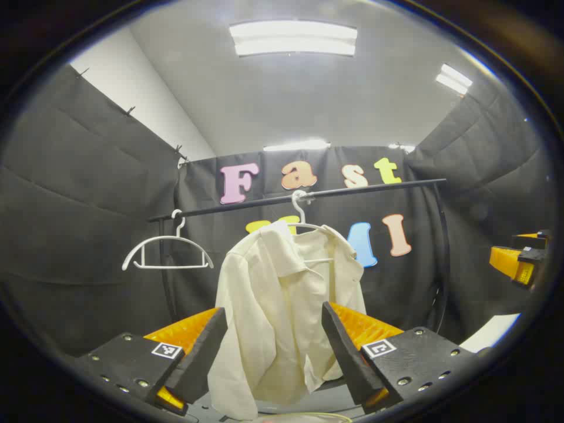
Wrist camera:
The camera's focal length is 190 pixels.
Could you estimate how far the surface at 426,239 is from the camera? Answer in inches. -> 33.2 inches.
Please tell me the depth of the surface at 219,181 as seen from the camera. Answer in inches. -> 34.3 inches.
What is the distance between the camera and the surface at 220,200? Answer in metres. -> 0.856 metres.
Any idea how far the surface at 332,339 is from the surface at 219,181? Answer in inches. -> 34.9 inches.
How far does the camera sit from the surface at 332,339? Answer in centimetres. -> 9.4 centimetres.
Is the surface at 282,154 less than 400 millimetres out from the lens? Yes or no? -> No.
